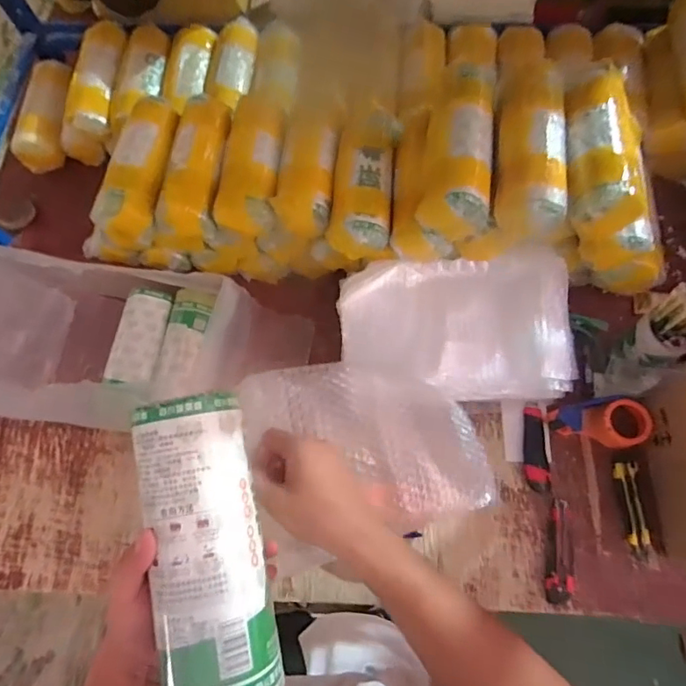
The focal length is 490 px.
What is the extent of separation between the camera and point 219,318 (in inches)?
33.59

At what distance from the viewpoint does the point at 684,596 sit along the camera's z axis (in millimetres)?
786

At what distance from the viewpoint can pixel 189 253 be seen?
3.122 ft

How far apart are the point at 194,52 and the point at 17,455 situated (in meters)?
0.865

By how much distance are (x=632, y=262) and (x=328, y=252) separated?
0.493 metres

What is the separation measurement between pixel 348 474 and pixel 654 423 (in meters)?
0.605

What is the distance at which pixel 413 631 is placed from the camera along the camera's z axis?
1.297 ft

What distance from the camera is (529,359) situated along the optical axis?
0.765 metres

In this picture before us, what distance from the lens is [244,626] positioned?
358mm

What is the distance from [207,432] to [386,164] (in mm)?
591

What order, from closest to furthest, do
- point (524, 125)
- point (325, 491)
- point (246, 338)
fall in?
1. point (325, 491)
2. point (524, 125)
3. point (246, 338)

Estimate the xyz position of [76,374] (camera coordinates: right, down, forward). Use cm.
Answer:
(-49.8, 5.8, 92.5)

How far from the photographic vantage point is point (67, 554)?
2.716 ft

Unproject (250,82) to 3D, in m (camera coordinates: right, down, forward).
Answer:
(-0.191, -0.537, 1.018)

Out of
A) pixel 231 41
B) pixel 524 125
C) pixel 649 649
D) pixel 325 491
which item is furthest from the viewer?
pixel 649 649

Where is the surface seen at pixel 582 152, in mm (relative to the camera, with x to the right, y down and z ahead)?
(338, -270, 700)

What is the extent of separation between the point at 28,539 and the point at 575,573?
90.7cm

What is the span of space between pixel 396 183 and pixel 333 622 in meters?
0.643

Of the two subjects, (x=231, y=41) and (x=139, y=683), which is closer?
(x=139, y=683)

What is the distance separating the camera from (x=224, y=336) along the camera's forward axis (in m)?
0.863

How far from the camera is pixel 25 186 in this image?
111.9 cm

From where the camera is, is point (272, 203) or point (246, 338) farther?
point (246, 338)

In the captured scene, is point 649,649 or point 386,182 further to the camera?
point 649,649
